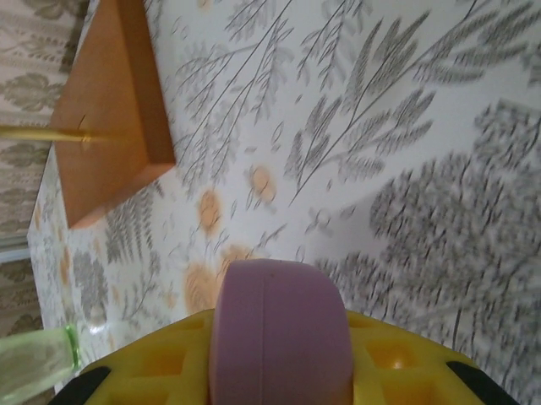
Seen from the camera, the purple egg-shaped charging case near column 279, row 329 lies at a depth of 6.2 centimetres.
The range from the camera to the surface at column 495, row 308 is 8.4 centimetres.
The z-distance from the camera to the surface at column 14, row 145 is 44.3 centimetres.
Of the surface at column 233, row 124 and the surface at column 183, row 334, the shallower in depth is the surface at column 183, row 334.
